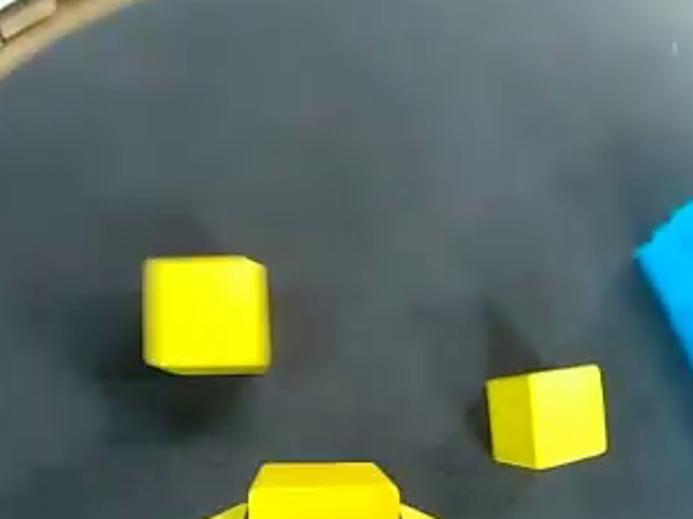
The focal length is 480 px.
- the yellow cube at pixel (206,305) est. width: 3.4 centimeters.
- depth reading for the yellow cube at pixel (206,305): 12.7 centimeters.
